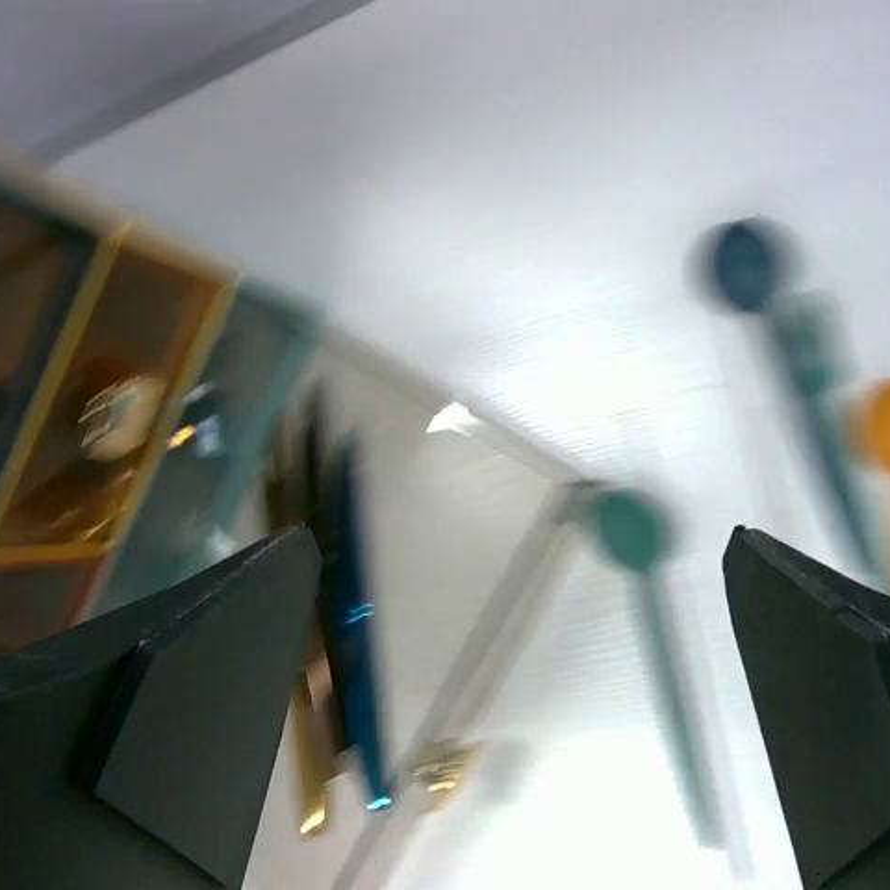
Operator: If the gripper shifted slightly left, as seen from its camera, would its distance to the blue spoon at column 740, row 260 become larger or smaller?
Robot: larger
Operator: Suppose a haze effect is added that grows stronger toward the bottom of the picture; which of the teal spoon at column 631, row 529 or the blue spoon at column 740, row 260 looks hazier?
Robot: the teal spoon
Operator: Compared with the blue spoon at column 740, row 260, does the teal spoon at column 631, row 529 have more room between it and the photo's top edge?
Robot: yes
